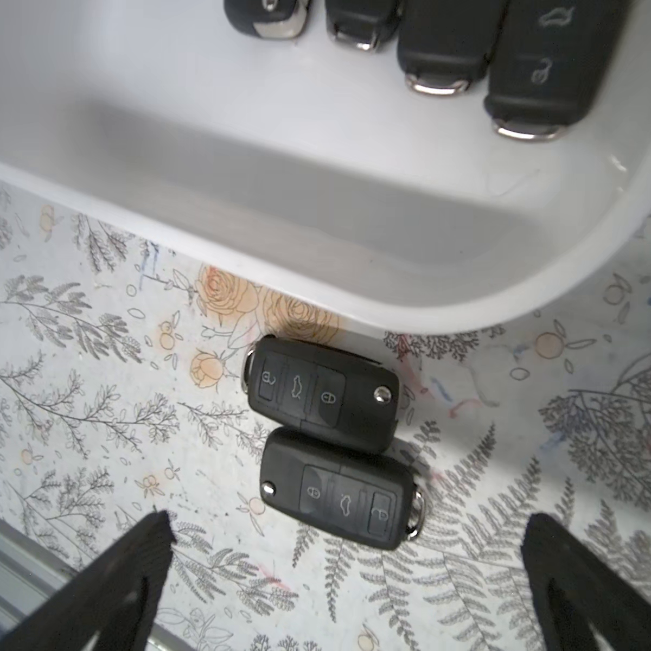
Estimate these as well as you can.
Query: Which direction, right or left, would a robot push the Audi fob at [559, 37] to get it to the car key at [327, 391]?
Result: left
Query: Quick one: the car key wider than 7.7 centimeters?
Result: no
Query: Which way in the image, up or down, should the robot move the car key to put it at the Audi fob?
Result: up
